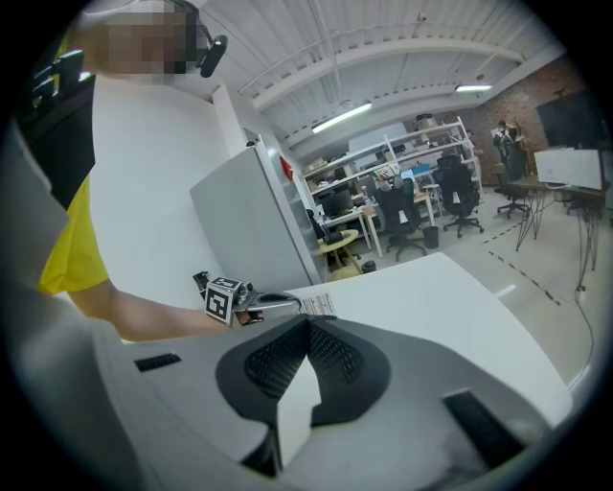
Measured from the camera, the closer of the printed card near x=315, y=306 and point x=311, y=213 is the printed card near x=315, y=306.
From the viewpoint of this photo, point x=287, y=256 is 0.73 m away.
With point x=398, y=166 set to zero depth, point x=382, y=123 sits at 1.33 m.
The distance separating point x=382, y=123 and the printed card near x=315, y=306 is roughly 4.38 m.
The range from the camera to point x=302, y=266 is 0.73 m.
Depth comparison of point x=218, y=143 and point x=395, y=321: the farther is point x=218, y=143.
